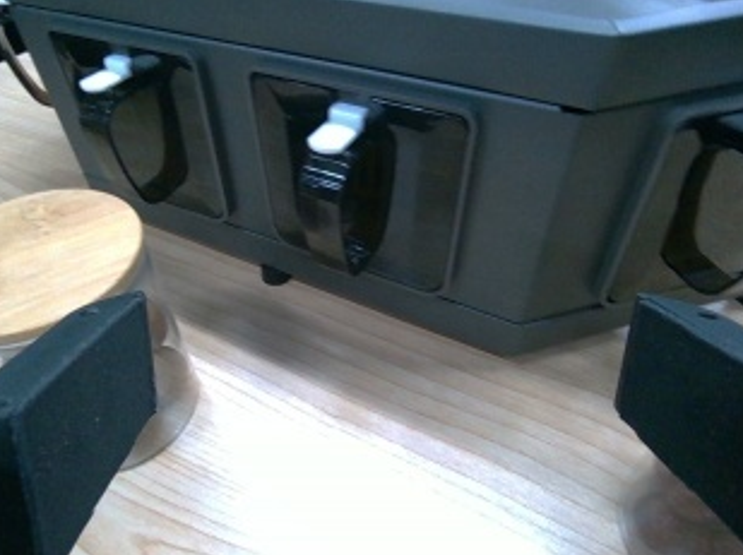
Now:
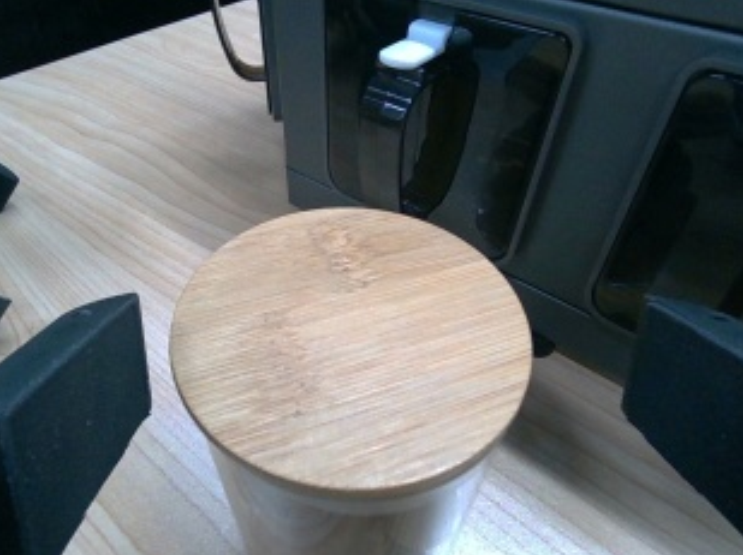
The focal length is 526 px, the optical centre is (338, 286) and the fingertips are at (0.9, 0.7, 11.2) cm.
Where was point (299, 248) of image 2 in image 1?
[10, 219]
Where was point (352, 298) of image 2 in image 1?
[36, 242]
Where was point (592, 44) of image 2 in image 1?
[207, 62]
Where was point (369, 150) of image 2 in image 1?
[97, 152]
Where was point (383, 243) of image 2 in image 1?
[67, 209]
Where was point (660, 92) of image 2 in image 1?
[241, 90]
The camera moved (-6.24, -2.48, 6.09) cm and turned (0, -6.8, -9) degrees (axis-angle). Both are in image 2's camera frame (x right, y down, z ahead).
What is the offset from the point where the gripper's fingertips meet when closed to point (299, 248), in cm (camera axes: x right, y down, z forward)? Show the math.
Match in image 1: (10, 219)
Lens distortion: small
Corrected for the turn = (10, 219) rotated by (0, 6.8, 9) degrees = (104, 180)
Disparity in x = 104 - 299 = -195 px
Pixels from centre = 104 - 338 = -234 px
Depth = (focal length · move right - pixels from centre · move ahead) / disparity = (526 · (-6.24) - (-234) · 6.09) / (-195) = (-3282.24 - (-1425.06)) / (-195) = -1857.18 / (-195) = 9.5 cm
Right of the camera = (x - centre x) · depth / focal length = (299 - 338) · 9.5 / 526 = -0.7 cm
Down from the camera = (y - centre y) · depth / focal length = (248 - 286) · 9.5 / 526 = -0.7 cm
Offset = (right, down, depth) - fingertips = (-0.7, -0.7, 9.5) - (0.9, 0.7, 11.2) = (-1.6, -1.4, -1.7) cm
Is that point where the fingertips would close? no
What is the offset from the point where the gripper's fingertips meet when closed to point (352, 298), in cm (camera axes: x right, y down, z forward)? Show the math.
Match in image 1: (36, 242)
Lens distortion: small
Corrected for the turn = (36, 242) rotated by (0, 6.8, 9) degrees = (124, 205)
Disparity in x = 124 - 352 = -228 px
Pixels from centre = 124 - 338 = -214 px
Depth = (focal length · move right - pixels from centre · move ahead) / disparity = (526 · (-6.24) - (-214) · 6.09) / (-228) = (-3282.24 - (-1303.26)) / (-228) = -1978.98 / (-228) = 8.7 cm
Right of the camera = (x - centre x) · depth / focal length = (352 - 338) · 8.7 / 526 = 0.2 cm
Down from the camera = (y - centre y) · depth / focal length = (298 - 286) · 8.7 / 526 = 0.2 cm
Offset = (right, down, depth) - fingertips = (0.2, 0.2, 8.7) - (0.9, 0.7, 11.2) = (-0.7, -0.5, -2.5) cm
Is that point where the fingertips would close? maybe
